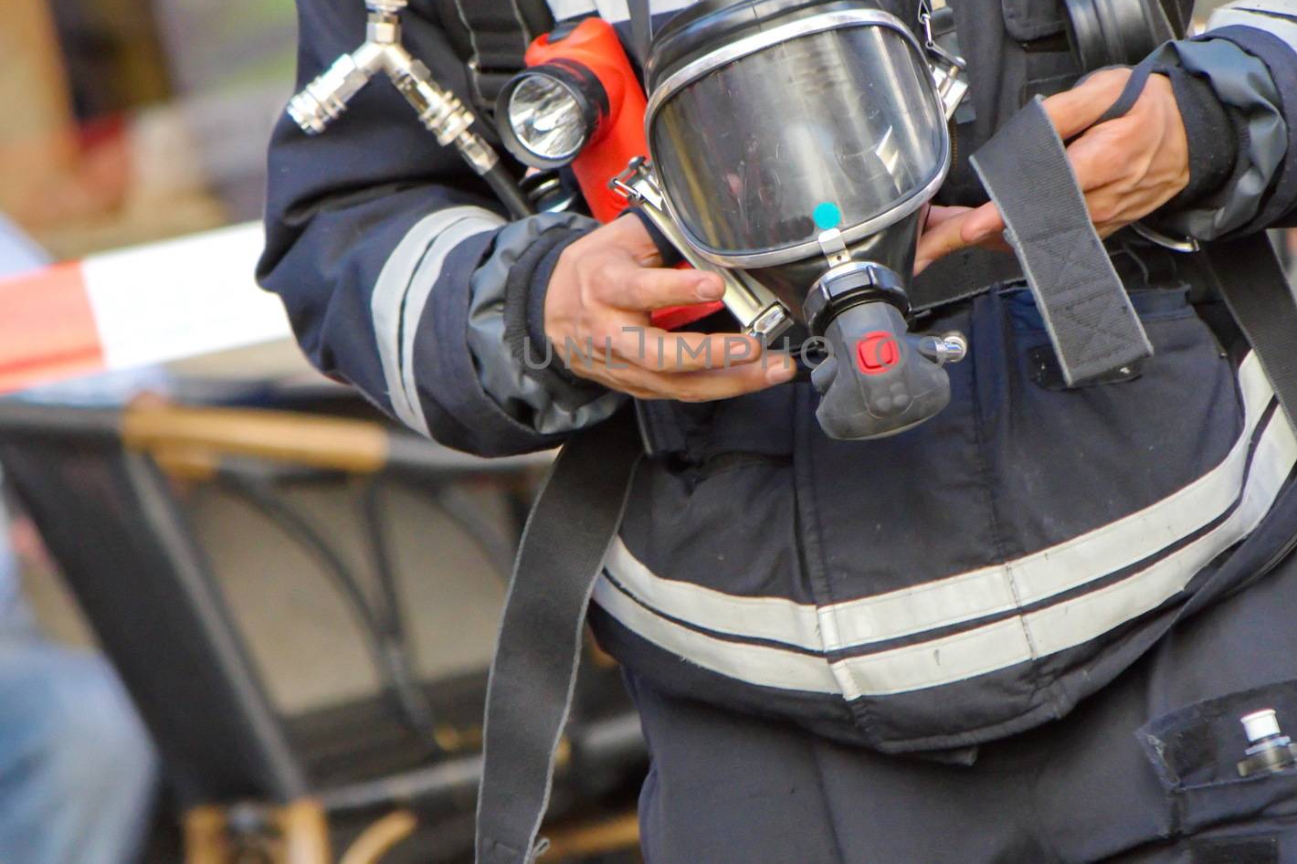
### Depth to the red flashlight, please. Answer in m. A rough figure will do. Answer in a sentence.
The red flashlight appears at a camera distance of 1.3 m.

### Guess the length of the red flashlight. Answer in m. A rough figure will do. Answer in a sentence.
The length of the red flashlight is about 0.2 m.

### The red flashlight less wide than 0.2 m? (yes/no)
yes

